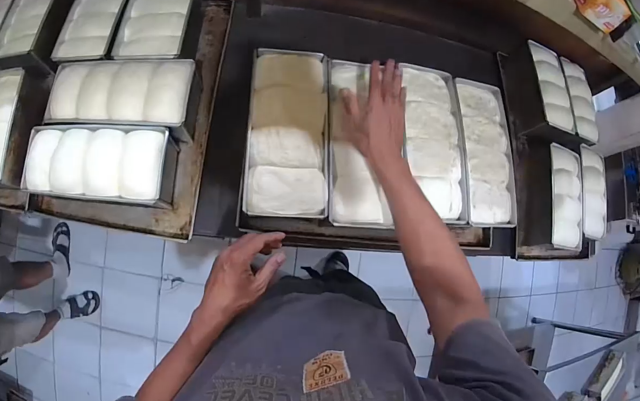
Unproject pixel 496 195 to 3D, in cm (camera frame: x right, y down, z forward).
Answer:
(39.1, -1.0, 65.6)

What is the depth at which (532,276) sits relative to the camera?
1.77 m

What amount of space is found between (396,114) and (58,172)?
0.64m

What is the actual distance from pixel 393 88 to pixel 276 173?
9.97 inches

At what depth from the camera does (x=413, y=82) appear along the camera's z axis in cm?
64.9

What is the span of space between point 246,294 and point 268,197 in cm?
18.2

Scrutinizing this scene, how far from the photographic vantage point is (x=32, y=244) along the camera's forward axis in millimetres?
1212

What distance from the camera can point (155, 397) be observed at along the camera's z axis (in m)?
0.36

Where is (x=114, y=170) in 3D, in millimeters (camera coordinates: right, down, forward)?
(-371, -55, 517)

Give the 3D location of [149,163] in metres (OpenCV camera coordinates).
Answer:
(-0.300, -0.067, 0.531)

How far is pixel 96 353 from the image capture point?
1269 mm

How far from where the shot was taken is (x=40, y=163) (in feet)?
1.57

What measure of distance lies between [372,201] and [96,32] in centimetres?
68.1

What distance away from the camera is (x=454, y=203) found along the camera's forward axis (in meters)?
0.64

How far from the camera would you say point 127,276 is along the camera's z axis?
133.2cm

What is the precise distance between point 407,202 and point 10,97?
30.72 inches

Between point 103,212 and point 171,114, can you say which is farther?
point 103,212

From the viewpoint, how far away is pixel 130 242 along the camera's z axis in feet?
4.48

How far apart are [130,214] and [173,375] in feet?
1.30
